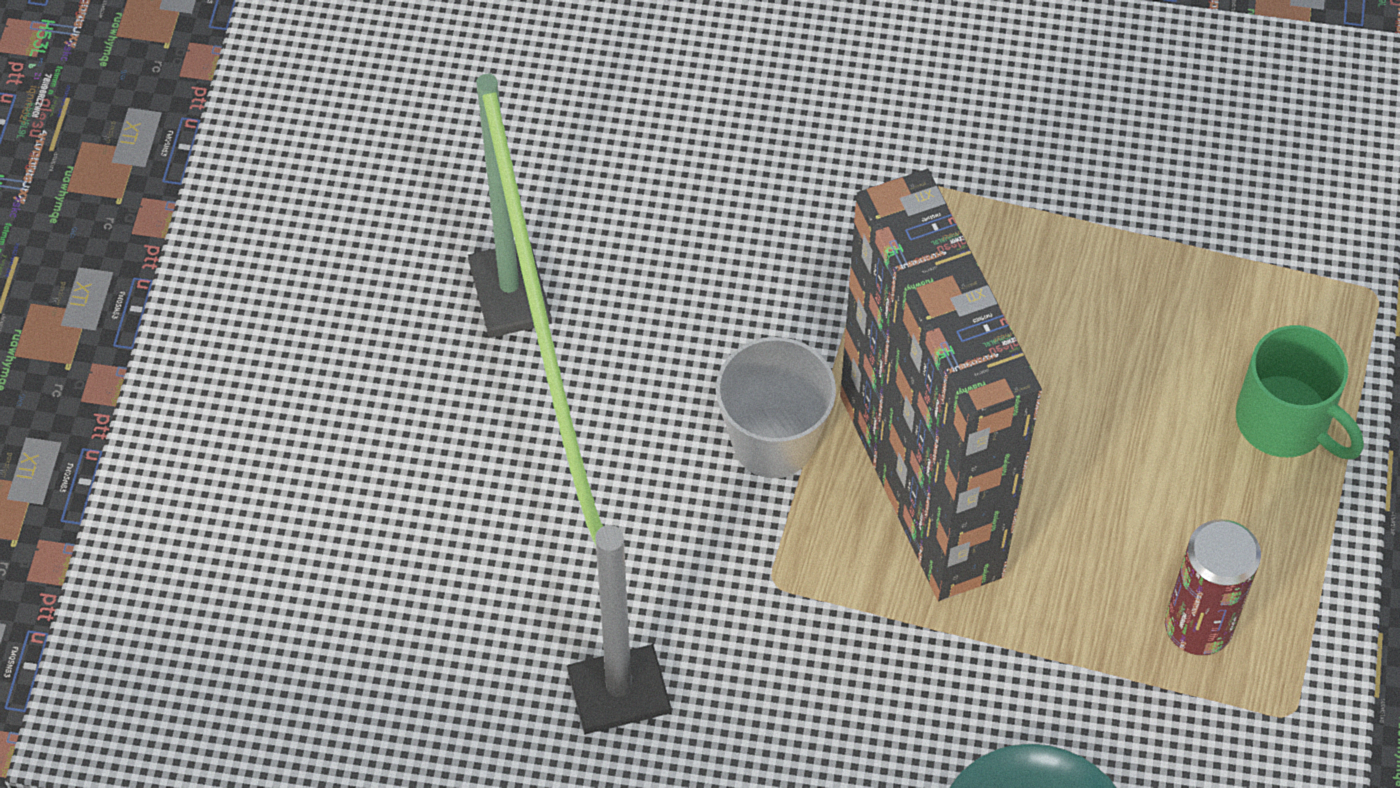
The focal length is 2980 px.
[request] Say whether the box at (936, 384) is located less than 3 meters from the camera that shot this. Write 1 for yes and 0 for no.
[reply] 1
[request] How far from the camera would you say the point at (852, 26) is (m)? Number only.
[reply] 2.56
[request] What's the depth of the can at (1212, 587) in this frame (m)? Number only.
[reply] 2.16
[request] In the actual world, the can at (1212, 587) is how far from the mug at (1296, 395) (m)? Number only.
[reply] 0.27
